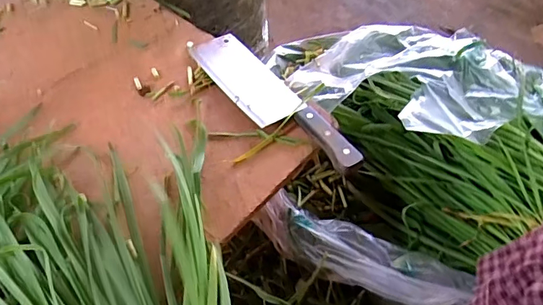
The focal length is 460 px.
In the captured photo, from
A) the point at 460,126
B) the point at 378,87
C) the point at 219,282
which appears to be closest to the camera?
the point at 219,282

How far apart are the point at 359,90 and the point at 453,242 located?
0.265m

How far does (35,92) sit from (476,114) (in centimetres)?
57.5

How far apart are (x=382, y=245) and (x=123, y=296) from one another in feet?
1.077

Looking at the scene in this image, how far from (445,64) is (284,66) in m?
0.255

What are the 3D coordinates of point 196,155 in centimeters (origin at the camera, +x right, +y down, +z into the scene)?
(-8.4, 0.3, 51.5)

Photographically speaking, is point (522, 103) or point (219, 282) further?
point (522, 103)

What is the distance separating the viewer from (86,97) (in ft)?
1.872

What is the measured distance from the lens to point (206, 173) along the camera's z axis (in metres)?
0.499

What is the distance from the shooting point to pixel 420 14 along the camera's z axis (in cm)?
124.9

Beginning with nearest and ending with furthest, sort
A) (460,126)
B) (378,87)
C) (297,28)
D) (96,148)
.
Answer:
(96,148) → (460,126) → (378,87) → (297,28)

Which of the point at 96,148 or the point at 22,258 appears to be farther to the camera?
the point at 96,148

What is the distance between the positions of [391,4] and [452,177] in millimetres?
800

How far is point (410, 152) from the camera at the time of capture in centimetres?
64.9

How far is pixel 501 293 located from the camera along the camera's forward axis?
0.469 meters

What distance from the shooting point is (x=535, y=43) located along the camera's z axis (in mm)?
1203

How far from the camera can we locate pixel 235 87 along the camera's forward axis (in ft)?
1.882

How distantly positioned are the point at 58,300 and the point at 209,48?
35.9 cm

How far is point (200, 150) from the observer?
0.520m

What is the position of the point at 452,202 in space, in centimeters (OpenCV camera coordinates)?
(24.2, 6.7, 61.4)

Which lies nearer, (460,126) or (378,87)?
(460,126)

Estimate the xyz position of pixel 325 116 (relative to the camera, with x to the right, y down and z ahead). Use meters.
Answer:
(0.064, -0.043, 0.552)

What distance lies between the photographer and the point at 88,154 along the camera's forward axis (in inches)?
20.54
